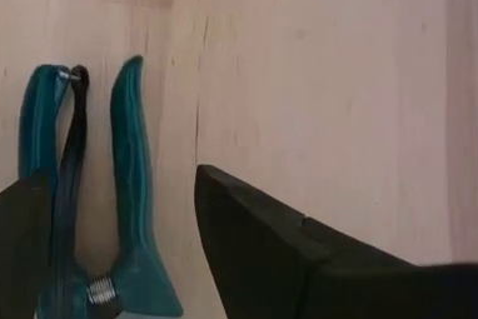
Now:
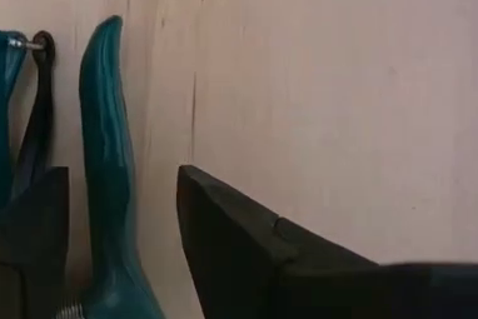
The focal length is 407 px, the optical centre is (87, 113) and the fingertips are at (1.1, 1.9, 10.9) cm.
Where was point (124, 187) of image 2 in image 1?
[145, 184]
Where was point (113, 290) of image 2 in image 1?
[135, 266]
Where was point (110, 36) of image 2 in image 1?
[135, 71]
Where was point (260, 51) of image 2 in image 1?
[249, 84]
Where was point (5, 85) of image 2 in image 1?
[55, 105]
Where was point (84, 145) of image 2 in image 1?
[113, 152]
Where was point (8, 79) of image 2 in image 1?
[56, 101]
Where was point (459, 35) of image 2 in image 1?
[399, 73]
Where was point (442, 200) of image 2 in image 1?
[391, 197]
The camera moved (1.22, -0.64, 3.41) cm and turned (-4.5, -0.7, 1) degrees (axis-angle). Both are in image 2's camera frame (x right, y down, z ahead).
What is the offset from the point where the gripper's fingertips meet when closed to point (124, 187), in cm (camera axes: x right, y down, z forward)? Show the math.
Match in image 1: (145, 184)
Lens distortion: small
Without the rotation = (145, 184) rotated by (4.5, 0.7, -1) degrees = (150, 150)
Disparity in y = 150 - 187 = -37 px
Pixels from centre = 150 - 113 = 37 px
Depth = (focal length * move down - pixels from centre * move ahead) / disparity = (407 * (-0.64) - 37 * 3.41) / (-37) = (-260.48 - 126.17) / (-37) = -386.65 / (-37) = 10.4 cm
Right of the camera = (x - centre x) * depth / focal length = (124 - 87) * 10.4 / 407 = 0.9 cm
Down from the camera = (y - centre y) * depth / focal length = (187 - 113) * 10.4 / 407 = 1.9 cm
From the fingertips = (right, down, depth) - fingertips = (0.9, 1.9, 10.4) - (1.1, 1.9, 10.9) = (-0.2, 0.0, -0.5) cm
Between the fingers? yes
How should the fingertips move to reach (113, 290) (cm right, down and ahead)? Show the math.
Match in image 1: (135, 266)
Lens distortion: small
Without the rotation = (135, 266) rotated by (4.5, 0.7, -1) degrees = (141, 230)
Disparity in y = 230 - 290 = -60 px
Pixels from centre = 230 - 113 = 117 px
Depth = (focal length * move down - pixels from centre * move ahead) / disparity = (407 * (-0.64) - 117 * 3.41) / (-60) = (-260.48 - 398.97) / (-60) = -659.45 / (-60) = 11.0 cm
Right of the camera = (x - centre x) * depth / focal length = (113 - 87) * 11.0 / 407 = 0.7 cm
Down from the camera = (y - centre y) * depth / focal length = (290 - 113) * 11.0 / 407 = 4.8 cm
From the fingertips = (right, down, depth) - fingertips = (0.7, 4.8, 11.0) - (1.1, 1.9, 10.9) = (-0.4, 2.9, 0.1) cm
Between the fingers? no
